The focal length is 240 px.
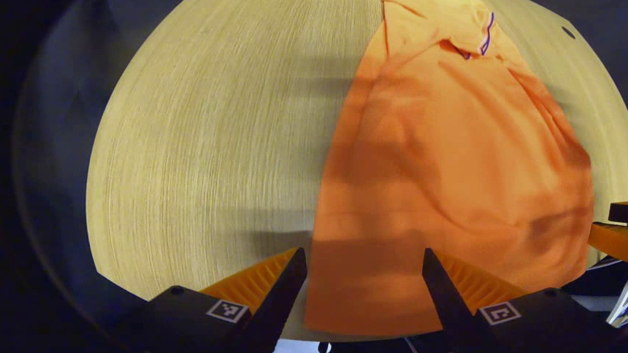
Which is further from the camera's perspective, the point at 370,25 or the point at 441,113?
the point at 370,25

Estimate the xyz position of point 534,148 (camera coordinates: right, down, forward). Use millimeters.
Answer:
(237, -30, 168)

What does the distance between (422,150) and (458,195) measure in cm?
5.6

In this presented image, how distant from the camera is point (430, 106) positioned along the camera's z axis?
0.636 ft

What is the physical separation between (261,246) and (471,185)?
194mm

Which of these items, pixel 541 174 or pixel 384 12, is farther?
pixel 384 12

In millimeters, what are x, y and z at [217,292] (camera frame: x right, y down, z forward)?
(-52, 66, 98)

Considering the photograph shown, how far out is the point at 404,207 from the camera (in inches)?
6.99

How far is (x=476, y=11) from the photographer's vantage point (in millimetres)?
223

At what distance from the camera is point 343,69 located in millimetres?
220

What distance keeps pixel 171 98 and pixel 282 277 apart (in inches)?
10.08

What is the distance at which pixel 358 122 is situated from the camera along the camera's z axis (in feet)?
0.662

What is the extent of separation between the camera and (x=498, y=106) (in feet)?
0.605

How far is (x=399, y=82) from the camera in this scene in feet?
0.667

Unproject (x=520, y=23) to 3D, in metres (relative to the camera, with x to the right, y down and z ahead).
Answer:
(0.387, -0.348, 0.222)

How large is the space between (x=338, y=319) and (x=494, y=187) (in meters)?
0.197

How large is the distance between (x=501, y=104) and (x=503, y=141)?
0.177 ft

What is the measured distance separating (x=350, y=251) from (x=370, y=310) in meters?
0.064

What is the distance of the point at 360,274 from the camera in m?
0.171

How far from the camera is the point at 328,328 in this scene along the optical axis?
0.166 m
